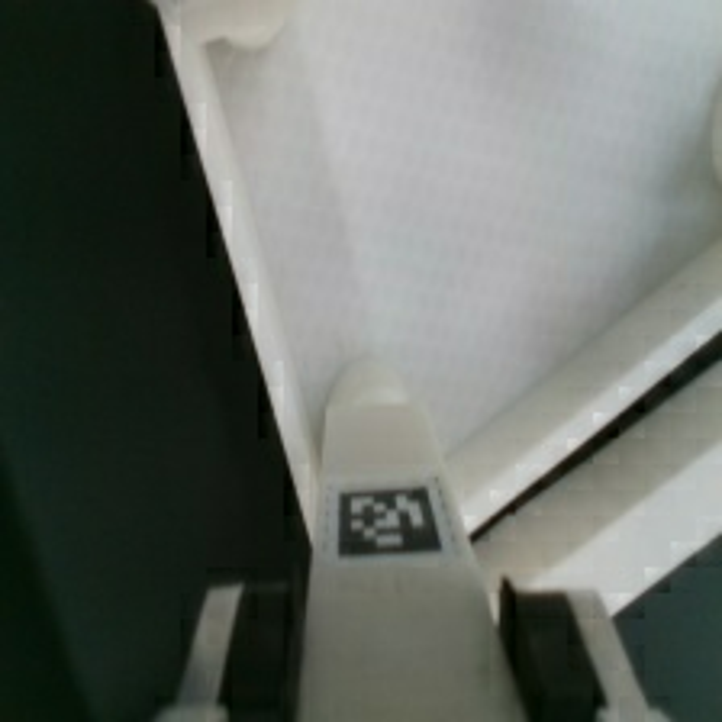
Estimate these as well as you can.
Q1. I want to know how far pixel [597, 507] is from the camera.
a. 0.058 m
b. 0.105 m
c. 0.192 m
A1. c

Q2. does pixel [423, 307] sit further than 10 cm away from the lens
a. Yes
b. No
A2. a

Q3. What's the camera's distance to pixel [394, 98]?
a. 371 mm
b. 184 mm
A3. b

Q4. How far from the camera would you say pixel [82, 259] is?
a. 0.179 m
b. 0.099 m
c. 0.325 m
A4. a

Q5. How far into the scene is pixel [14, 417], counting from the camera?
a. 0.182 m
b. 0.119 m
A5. a

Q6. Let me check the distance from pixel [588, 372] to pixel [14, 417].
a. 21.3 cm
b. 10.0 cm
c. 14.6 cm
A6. a

